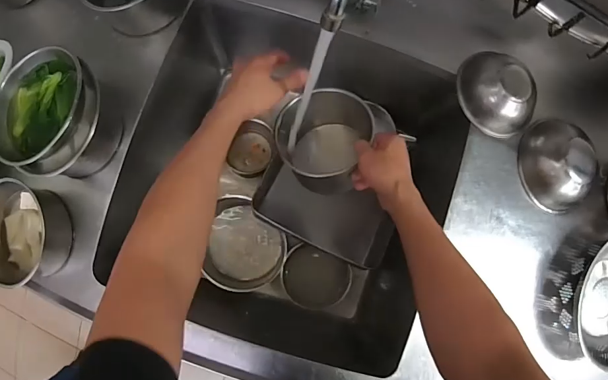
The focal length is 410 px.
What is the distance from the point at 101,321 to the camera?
29.4 centimetres

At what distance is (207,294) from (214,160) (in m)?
0.407

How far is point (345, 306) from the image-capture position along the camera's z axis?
895mm

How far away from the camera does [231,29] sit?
79.0 cm

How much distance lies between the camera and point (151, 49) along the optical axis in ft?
2.020

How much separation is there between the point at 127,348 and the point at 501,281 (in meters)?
0.726

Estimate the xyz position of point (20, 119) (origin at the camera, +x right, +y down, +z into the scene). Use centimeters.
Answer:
(-41.3, -10.2, 47.5)

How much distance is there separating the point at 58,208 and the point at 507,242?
3.013ft

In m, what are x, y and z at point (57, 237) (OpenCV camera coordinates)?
(-0.395, 0.073, 0.557)

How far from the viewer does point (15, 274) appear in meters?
0.544

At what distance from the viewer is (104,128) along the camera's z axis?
0.581 meters

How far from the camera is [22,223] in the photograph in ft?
1.789

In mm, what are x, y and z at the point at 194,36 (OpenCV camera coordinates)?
(-200, -273, 674)

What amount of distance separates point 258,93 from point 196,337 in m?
0.368

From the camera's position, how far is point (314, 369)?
0.572 metres

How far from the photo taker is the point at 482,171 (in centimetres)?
61.3

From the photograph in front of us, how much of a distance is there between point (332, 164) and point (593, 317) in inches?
23.65
